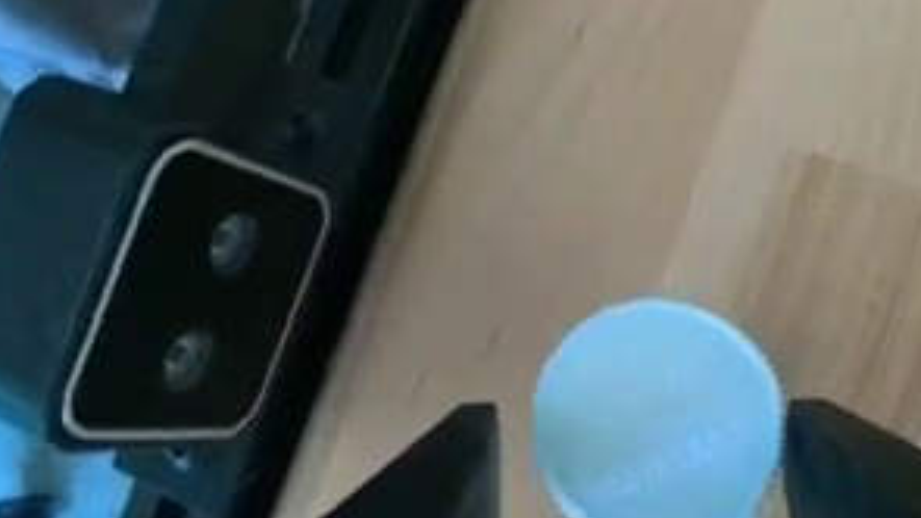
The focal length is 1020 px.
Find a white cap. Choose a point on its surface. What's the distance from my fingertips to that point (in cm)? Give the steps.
Where the fingertips would meet: pixel (651, 450), depth ≈ 10.9 cm
White cap: pixel (657, 435), depth ≈ 10.6 cm
Ahead = object depth - fingertip depth = 10.6 - 10.9 = -0.3 cm
Right of the fingertips ≈ 0.0 cm
Down from the fingertips ≈ -0.2 cm
Total distance = √(ahead² + right² + down²) = √((-0.3)² + 0.0² + (-0.2)²) = 0.4 cm
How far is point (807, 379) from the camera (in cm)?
16.1
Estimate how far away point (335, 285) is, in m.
0.178
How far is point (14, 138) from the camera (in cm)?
13.2
